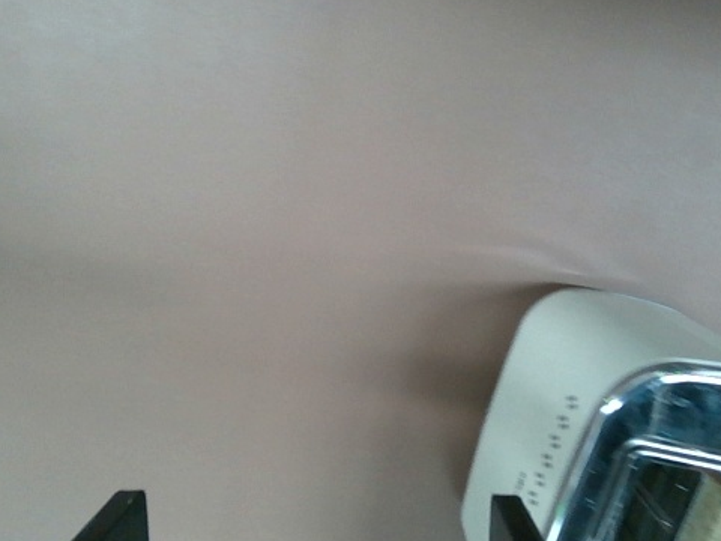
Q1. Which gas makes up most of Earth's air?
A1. Nitrogen

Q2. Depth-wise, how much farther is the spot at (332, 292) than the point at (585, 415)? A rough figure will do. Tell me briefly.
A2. 6 inches, approximately.

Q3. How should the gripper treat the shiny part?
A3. Avoid scraping it, and grip the object gently by its outer sides instead.

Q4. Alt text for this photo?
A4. A white object with rounded corners and a shiny metallic inset sits on a plain pale surface, with dark gripper tips at the bottom edge.

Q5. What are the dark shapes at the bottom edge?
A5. The gripper's fingertips

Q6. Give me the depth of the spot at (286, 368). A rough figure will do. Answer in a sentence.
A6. Its depth is about 19 inches.

